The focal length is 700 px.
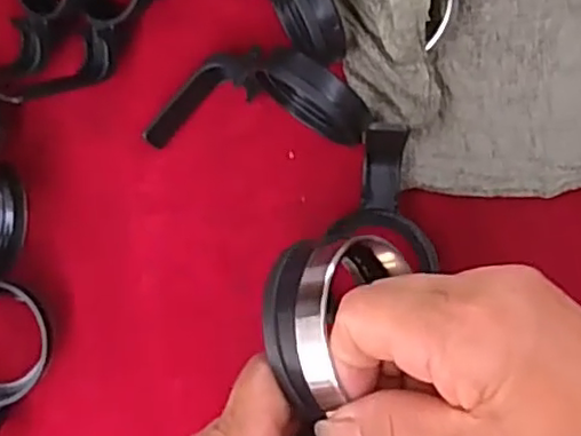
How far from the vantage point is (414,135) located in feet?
1.371

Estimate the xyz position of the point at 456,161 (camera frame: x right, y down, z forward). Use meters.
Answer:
(0.098, -0.035, 0.415)

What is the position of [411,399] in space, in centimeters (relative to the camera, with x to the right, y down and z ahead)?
(3.7, 5.5, 22.7)

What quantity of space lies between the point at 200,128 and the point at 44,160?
10.0 cm

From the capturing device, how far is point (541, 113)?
1.352 ft

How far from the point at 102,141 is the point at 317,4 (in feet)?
0.527

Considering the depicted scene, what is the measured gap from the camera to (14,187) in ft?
1.367

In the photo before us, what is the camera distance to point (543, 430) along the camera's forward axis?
193 mm

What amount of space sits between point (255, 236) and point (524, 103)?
18.0cm

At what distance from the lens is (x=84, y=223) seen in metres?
0.431

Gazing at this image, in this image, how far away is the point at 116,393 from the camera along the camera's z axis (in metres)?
0.433

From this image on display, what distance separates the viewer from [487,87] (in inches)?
16.25

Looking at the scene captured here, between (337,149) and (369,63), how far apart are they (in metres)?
0.057

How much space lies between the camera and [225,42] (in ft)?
1.414

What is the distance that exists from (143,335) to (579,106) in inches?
11.54

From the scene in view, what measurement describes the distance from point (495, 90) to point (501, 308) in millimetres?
238

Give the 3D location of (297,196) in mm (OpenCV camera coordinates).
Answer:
(4, -15, 427)

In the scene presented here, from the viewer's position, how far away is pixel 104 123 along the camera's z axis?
0.425 meters

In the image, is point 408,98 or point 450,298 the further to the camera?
point 408,98
